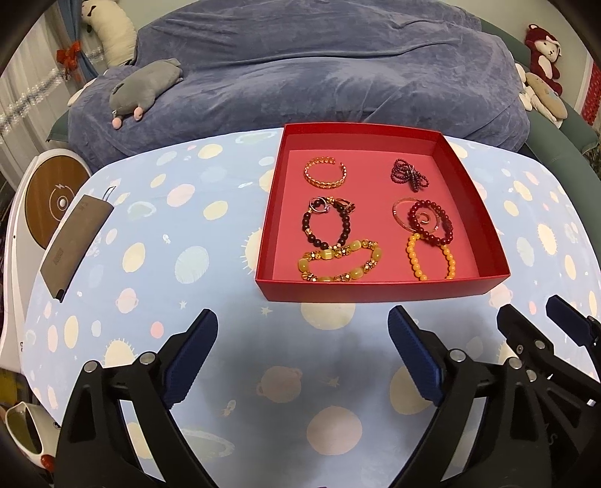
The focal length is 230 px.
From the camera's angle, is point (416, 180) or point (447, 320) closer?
point (447, 320)

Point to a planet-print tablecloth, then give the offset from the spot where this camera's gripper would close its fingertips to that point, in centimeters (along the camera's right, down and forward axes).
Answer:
(188, 263), offset (-13.0, -1.2, 11.4)

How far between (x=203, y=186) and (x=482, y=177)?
45.2 centimetres

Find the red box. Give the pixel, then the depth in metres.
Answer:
(379, 291), 0.180 metres

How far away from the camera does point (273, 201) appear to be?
23.2cm

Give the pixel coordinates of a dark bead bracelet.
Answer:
(326,225)

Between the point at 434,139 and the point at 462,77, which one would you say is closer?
the point at 434,139

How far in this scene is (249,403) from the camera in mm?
164

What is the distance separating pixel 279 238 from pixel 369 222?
10.3cm

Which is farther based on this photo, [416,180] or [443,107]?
[443,107]

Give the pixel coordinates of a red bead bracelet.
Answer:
(430, 223)

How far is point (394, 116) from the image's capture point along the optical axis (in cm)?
68.6

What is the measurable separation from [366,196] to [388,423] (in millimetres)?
252

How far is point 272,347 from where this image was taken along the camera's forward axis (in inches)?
7.52

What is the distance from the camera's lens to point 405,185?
0.932 feet

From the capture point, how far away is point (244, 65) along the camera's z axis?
84.6cm

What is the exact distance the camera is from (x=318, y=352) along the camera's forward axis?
187mm

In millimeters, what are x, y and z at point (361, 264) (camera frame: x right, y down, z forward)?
(61, 21, 227)

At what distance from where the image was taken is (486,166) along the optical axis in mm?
306

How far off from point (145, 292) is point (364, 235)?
265mm

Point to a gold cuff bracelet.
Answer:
(325, 173)

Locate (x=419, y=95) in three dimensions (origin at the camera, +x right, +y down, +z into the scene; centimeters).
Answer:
(42.7, -53.7, 62.6)
